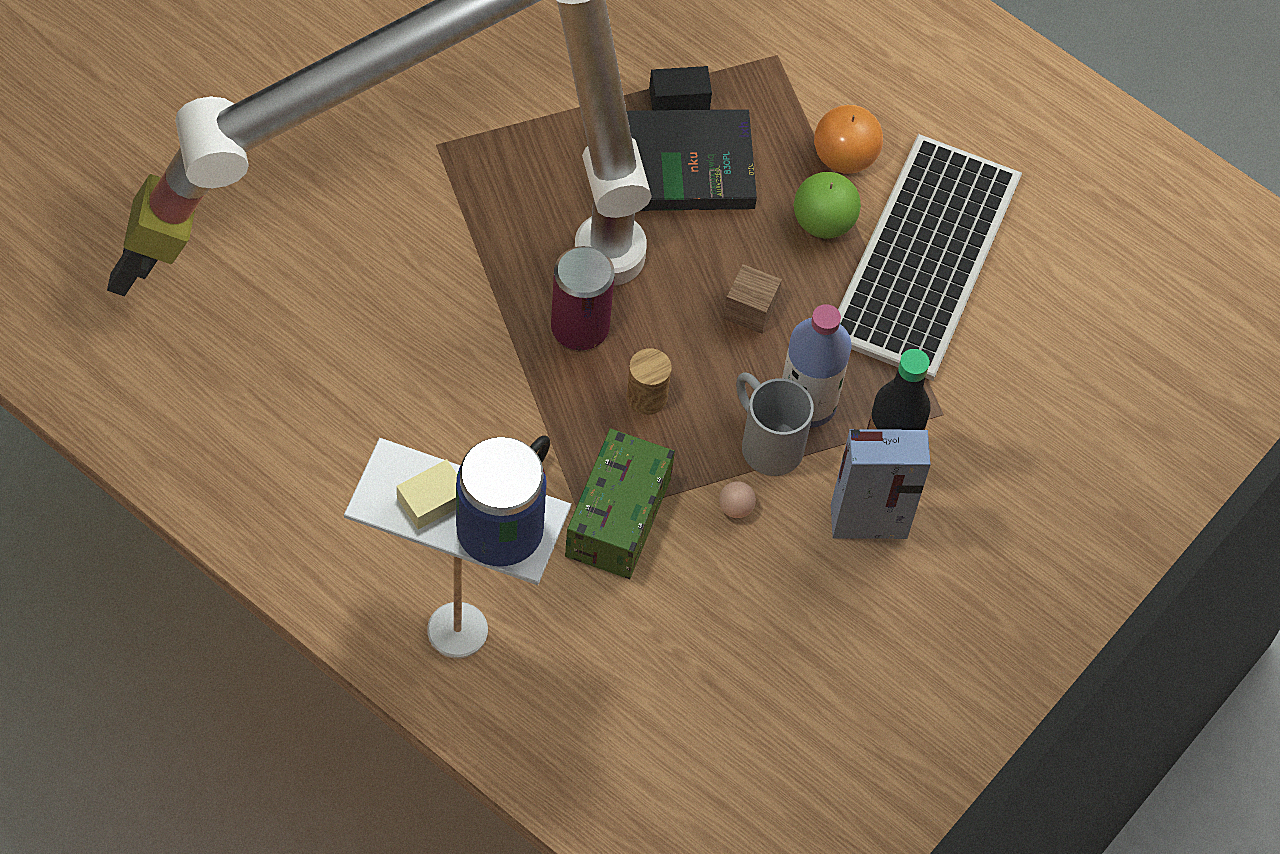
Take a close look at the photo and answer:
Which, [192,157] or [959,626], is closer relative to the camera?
[192,157]

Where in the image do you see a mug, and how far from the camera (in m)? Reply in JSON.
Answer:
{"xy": [774, 423], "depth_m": 3.149}

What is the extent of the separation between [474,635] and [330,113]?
691 millimetres

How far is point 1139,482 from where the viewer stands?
3146 millimetres

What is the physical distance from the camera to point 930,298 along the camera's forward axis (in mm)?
3223

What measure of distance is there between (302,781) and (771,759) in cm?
111.4

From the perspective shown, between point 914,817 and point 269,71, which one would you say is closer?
point 914,817

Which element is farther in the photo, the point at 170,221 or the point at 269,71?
the point at 269,71

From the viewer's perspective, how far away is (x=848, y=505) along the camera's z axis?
9.914ft

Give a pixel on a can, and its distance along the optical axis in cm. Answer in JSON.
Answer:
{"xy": [582, 298], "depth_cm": 308.1}

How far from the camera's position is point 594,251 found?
3104 millimetres

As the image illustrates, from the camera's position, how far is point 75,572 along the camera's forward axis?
13.199 ft

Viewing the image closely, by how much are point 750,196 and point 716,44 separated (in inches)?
9.28

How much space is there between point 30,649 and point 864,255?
1409 millimetres

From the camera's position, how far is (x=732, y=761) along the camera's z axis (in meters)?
2.959

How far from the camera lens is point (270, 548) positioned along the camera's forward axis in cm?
304.6

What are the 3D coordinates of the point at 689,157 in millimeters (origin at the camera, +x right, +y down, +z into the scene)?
(57, -311, 3288)

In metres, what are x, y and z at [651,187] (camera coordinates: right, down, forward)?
(0.013, -0.275, 3.265)

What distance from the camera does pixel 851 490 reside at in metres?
2.991
